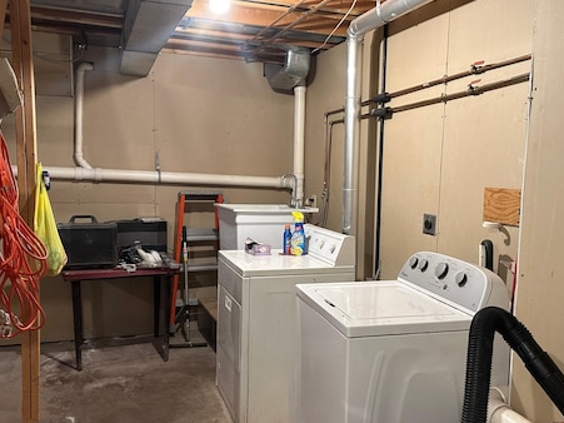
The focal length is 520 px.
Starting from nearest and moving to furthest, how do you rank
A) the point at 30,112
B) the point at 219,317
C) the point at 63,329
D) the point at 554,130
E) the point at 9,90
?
the point at 554,130
the point at 9,90
the point at 30,112
the point at 219,317
the point at 63,329

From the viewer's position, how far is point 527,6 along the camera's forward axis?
2057 millimetres

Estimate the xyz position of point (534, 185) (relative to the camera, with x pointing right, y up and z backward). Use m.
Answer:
(0.69, 0.07, -1.37)

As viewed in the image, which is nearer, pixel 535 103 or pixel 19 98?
pixel 535 103

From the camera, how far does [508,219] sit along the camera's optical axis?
2.07 m

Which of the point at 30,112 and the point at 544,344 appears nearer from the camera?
the point at 544,344

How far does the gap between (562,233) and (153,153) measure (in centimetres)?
362

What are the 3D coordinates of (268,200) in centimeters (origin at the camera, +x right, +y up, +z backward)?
(-12, 9, -465)

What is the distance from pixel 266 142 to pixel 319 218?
2.96ft

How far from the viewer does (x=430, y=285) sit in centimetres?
213

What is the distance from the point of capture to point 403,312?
1.87 meters

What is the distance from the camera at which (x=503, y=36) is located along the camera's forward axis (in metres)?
2.19

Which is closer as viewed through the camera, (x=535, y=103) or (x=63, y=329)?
(x=535, y=103)

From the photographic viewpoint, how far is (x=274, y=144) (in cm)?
465

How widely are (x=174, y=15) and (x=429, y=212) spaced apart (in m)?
1.69

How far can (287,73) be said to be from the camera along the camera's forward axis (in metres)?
4.11

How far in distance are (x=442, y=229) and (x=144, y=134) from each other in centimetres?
273

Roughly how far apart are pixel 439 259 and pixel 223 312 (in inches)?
58.5

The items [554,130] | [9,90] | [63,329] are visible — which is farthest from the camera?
[63,329]

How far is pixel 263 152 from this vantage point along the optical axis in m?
4.63

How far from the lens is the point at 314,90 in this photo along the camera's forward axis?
431 centimetres

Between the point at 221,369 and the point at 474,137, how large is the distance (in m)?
2.03

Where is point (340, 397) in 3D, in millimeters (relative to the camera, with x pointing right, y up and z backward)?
(202, -635, -1757)
